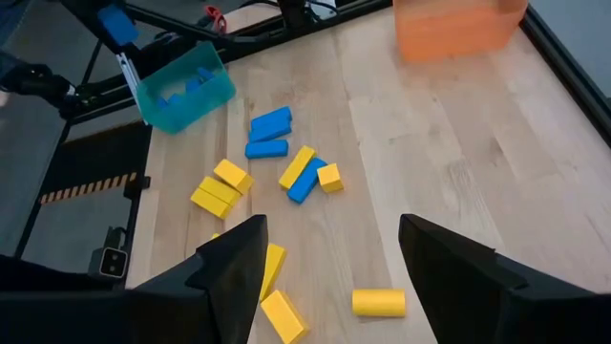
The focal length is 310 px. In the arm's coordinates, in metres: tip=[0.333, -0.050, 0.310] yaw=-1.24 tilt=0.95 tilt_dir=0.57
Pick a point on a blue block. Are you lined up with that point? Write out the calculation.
Blue block: at (300, 190)
Going straight down, the gripper lands at: (398, 321)
Error right in the image: about -0.116 m
Error up in the image: about 0.182 m
Image right, in the arm's axes = (cos(yaw), sin(yaw)) = (cos(-1.24), sin(-1.24)) = (0.325, -0.946)
Image up, in the arm's axes = (-sin(yaw), cos(yaw)) = (0.946, 0.325)
Move = error right * image right + error up * image up = -0.116 * (0.325, -0.946) + 0.182 * (0.946, 0.325) = (0.134, 0.169) m
Goal = tip + move = (0.333, -0.050) + (0.134, 0.169) = (0.467, 0.119) m
Distance to move = sqrt(0.134^2 + 0.169^2) = 0.216 m
Lined up (within 0.02 m)? 0.216 >= 0.02, so no
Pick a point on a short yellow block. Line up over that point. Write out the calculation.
Short yellow block: at (227, 171)
Going straight down, the gripper lands at: (398, 321)
Error right in the image: about -0.237 m
Error up in the image: about 0.227 m
Image right, in the arm's axes = (cos(yaw), sin(yaw)) = (cos(-1.24), sin(-1.24)) = (0.325, -0.946)
Image up, in the arm's axes = (-sin(yaw), cos(yaw)) = (0.946, 0.325)
Move = error right * image right + error up * image up = -0.237 * (0.325, -0.946) + 0.227 * (0.946, 0.325) = (0.138, 0.298) m
Goal = tip + move = (0.333, -0.050) + (0.138, 0.298) = (0.471, 0.248) m
Distance to move = sqrt(0.138^2 + 0.298^2) = 0.328 m
Lined up to begin with (within 0.02 m)? 0.328 >= 0.02, so no
